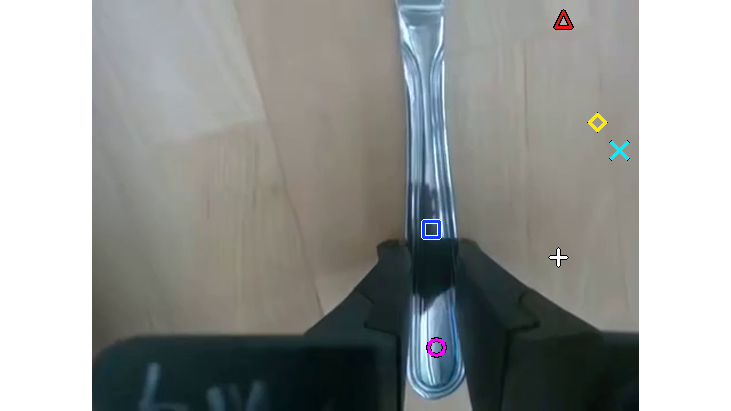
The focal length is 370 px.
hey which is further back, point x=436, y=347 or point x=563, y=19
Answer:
Point x=436, y=347 is the more distant one.
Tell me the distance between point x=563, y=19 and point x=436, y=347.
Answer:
Looks like 0.081 meters.
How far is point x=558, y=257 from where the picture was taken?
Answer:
Roughly 0.084 meters.
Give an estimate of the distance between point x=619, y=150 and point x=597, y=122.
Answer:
Estimated: 0.008 meters.
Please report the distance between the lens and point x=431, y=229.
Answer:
Approximately 0.086 meters.
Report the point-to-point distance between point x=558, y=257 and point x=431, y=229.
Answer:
It comes to 0.031 meters.
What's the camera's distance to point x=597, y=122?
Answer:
0.076 meters, roughly.
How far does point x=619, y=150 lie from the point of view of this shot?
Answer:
0.077 meters or so.
